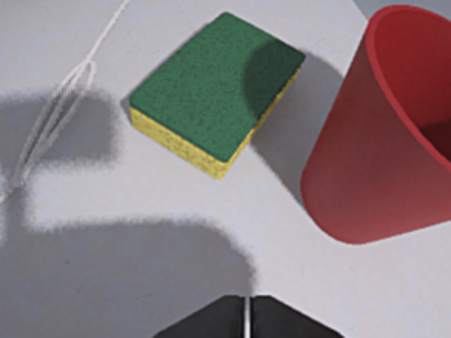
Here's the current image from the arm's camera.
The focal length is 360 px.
how far to strafe and how far to raise or lower to aim at the cup seen at [388, 155]
Give it in cm.
right 4.3, then up 3.4
what move, relative to the hand itself, reaches the sponge seen at [216, 92]
Give it in cm.
left 1.4, then up 4.1, then forward 10.4
How much does the wrist need to advance for the fingertips to be even with the cup seen at [388, 155]? Give it in cm. Just the number.
2.8
